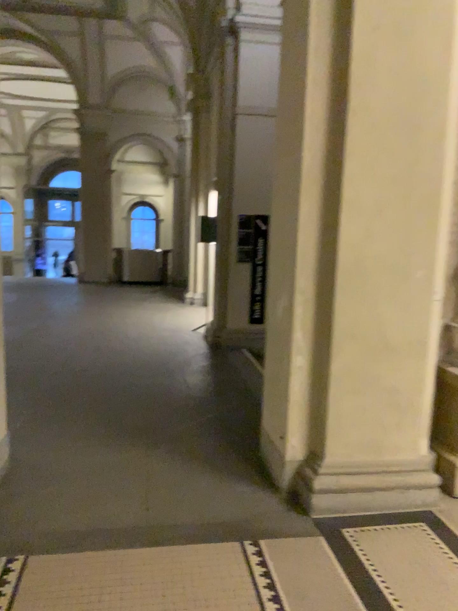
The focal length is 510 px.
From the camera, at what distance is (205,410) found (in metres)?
4.49

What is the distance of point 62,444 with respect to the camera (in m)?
3.64

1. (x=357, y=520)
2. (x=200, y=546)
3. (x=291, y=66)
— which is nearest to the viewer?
(x=200, y=546)

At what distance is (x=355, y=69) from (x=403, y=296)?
1245mm

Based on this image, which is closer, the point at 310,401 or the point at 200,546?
the point at 200,546

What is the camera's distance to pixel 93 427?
3980mm

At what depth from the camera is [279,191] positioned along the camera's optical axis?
3.16 meters

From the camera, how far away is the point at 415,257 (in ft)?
9.39

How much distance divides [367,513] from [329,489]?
9.9 inches

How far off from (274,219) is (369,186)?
26.6 inches

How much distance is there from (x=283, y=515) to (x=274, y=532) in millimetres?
186

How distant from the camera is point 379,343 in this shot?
2896 mm

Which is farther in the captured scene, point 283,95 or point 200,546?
point 283,95

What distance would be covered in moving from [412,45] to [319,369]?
72.5 inches

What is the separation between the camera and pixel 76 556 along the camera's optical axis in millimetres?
2400

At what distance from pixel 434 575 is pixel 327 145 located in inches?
87.9

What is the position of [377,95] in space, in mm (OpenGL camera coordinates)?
(790, 1078, -2703)

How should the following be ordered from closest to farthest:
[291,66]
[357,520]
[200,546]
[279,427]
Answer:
[200,546], [357,520], [291,66], [279,427]

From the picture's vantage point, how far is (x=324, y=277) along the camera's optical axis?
2.94m

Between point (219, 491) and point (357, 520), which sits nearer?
point (357, 520)

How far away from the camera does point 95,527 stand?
8.68 feet

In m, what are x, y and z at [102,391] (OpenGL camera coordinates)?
(-1.19, -0.88, -4.83)

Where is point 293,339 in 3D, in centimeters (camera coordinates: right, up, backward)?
(39, -24, -303)
